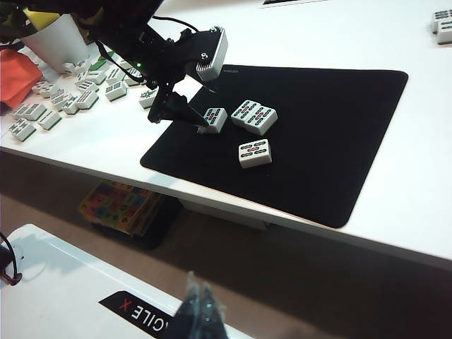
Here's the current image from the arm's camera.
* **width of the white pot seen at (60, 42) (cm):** 13
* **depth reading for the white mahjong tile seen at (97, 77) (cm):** 82
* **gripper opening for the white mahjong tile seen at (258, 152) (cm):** 5
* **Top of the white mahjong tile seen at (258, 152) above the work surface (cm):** 2
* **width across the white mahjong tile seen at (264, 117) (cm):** 3
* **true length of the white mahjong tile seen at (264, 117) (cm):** 5
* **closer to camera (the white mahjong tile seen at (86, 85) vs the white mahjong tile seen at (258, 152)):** white mahjong tile seen at (258, 152)
